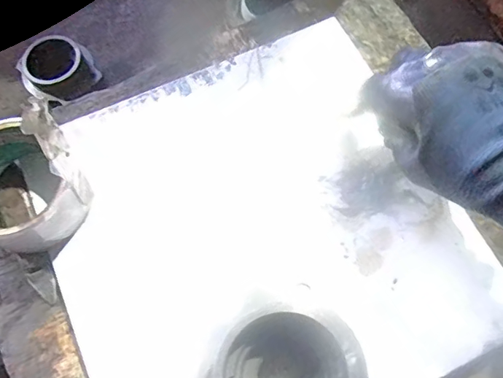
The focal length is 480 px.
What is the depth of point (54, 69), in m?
0.672
